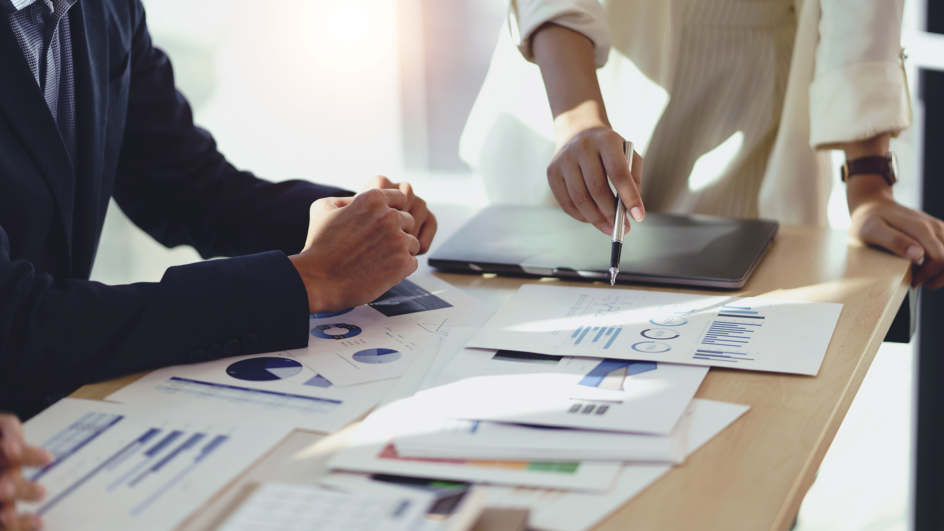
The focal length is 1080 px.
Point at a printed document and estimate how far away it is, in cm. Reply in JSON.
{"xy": [664, 327], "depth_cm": 88.3}
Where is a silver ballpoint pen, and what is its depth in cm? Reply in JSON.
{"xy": [619, 223], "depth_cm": 96.9}
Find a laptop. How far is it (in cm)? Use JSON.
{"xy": [590, 247], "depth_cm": 106.8}
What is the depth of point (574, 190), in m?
1.02
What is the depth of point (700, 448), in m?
0.72
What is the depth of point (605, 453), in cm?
70.1
